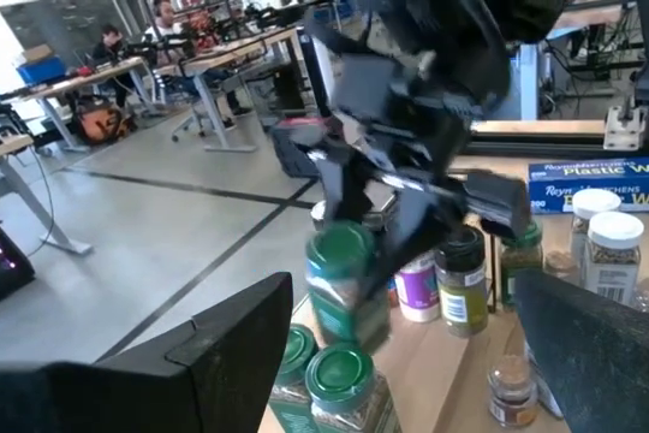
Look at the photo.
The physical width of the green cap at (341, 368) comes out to 42 millimetres.
